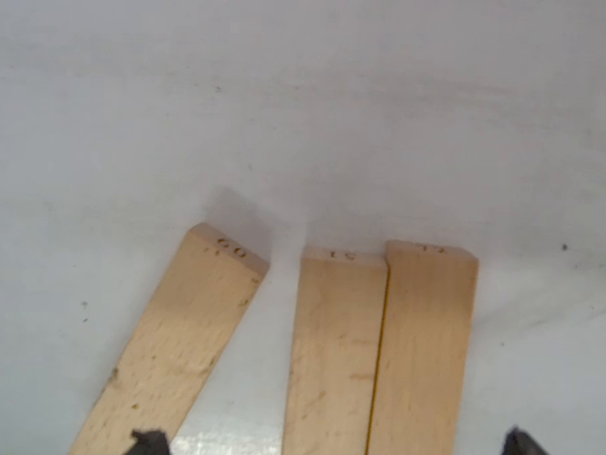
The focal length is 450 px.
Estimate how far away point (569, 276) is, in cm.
13.9
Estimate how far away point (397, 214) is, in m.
0.138
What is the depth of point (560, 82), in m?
0.133
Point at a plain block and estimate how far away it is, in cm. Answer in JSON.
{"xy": [341, 278], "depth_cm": 12.5}
